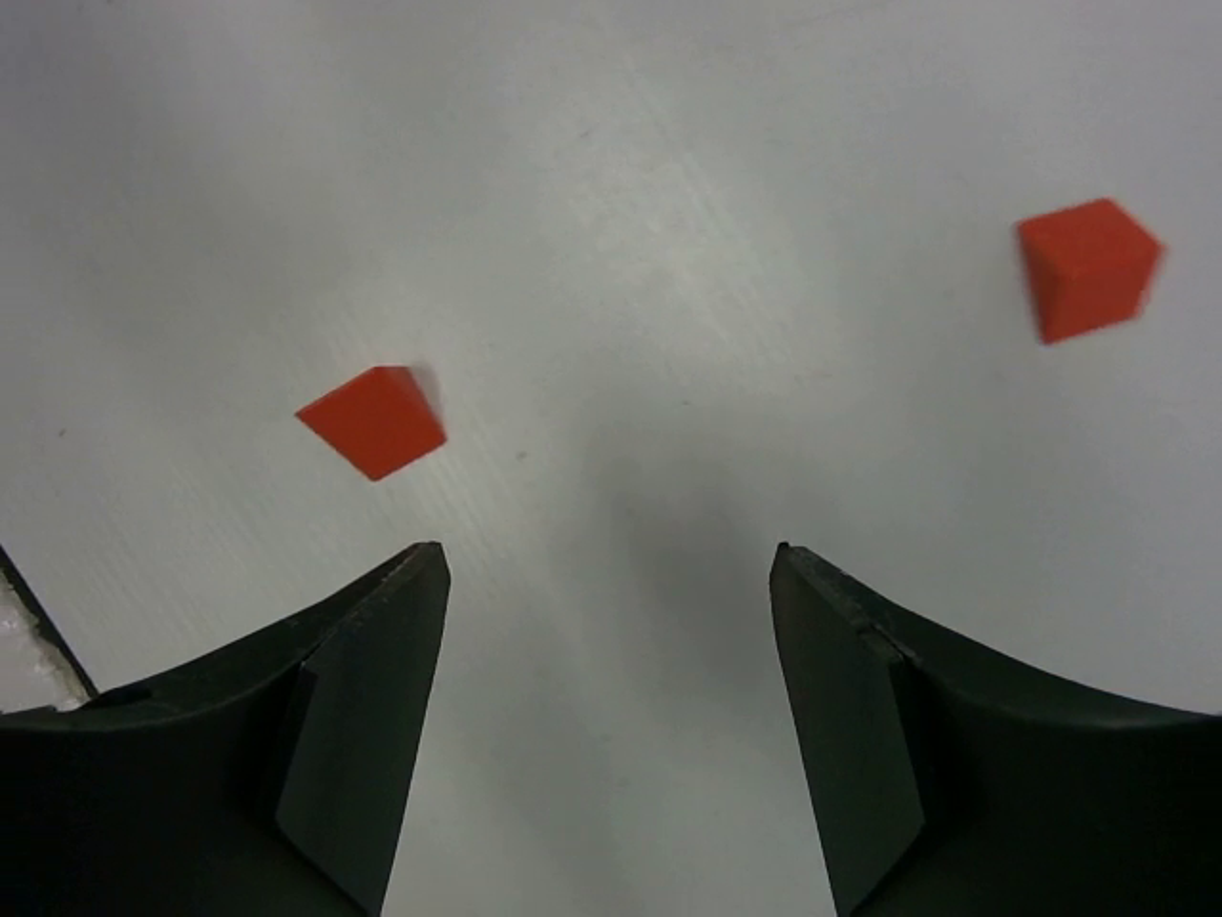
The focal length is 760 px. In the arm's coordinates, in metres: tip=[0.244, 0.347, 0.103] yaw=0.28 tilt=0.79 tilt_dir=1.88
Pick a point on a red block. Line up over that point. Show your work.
Red block: at (379, 421)
Where the gripper would land: (617, 499)
Error right in the image ≈ -0.075 m
Error up in the image ≈ 0.026 m
Image right, in the arm's axes = (cos(yaw), sin(yaw)) = (cos(0.28), sin(0.28)) = (0.961, 0.276)
Image up, in the arm's axes = (-sin(yaw), cos(yaw)) = (-0.276, 0.961)
Move = error right · image right + error up · image up = -0.075 · (0.961, 0.276) + 0.026 · (-0.276, 0.961) = (-0.079, 0.004) m
New position = tip + move = (0.244, 0.347) + (-0.079, 0.004) = (0.165, 0.351) m
Length of the move = √((-0.079)² + 0.004²) = 0.079 m
Lined up to begin with (within 0.02 m)? 0.079 ≥ 0.02, so no
